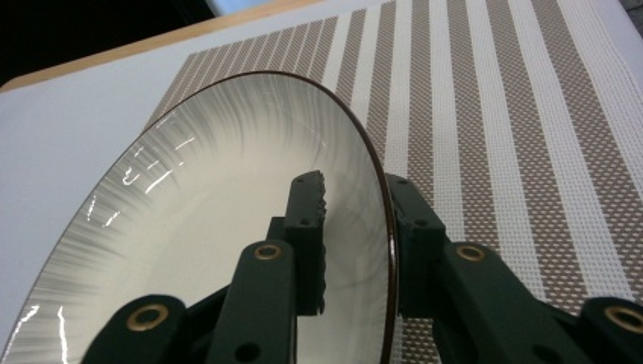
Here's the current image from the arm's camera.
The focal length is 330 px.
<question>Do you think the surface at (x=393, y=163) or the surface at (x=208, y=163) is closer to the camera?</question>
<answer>The surface at (x=393, y=163).</answer>
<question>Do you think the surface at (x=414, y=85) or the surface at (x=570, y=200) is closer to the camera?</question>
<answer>The surface at (x=570, y=200).</answer>
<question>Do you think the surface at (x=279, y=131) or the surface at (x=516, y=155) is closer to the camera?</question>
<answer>The surface at (x=516, y=155).</answer>
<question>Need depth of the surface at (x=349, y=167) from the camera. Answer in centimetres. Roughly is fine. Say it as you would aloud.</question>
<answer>Thirteen centimetres.</answer>
